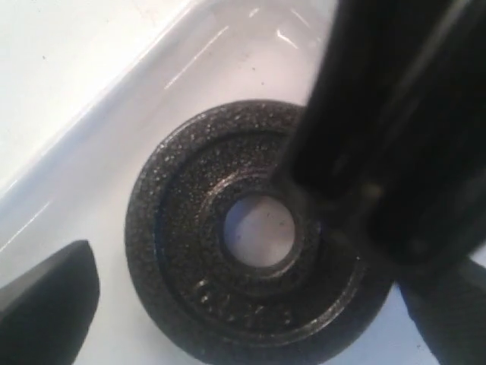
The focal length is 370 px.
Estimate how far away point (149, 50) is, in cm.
14.7
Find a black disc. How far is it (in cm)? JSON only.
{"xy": [296, 311], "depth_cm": 11.5}
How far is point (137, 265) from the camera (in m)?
0.115
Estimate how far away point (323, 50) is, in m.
0.142
